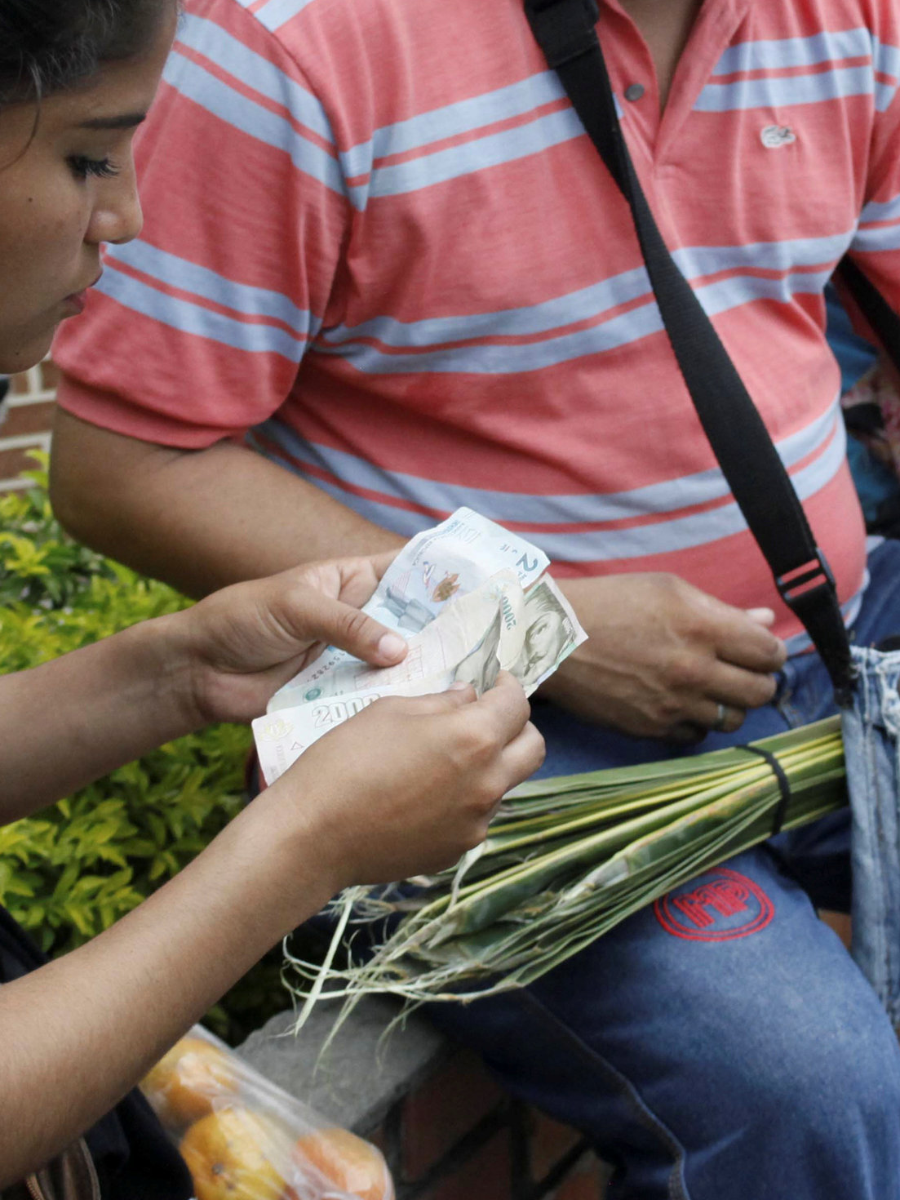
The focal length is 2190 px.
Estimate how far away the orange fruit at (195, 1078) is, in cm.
197.8
